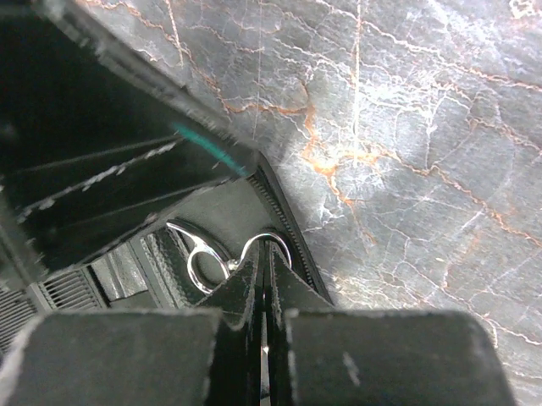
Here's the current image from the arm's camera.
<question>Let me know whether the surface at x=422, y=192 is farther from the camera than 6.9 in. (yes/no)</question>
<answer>no</answer>
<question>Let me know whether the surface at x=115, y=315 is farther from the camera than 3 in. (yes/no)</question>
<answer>no</answer>
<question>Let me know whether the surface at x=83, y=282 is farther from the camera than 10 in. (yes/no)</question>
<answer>no</answer>
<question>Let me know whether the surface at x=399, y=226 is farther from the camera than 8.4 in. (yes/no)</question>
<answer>no</answer>
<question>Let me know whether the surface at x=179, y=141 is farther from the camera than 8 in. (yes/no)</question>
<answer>no</answer>
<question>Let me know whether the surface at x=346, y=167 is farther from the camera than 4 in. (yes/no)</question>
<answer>yes</answer>
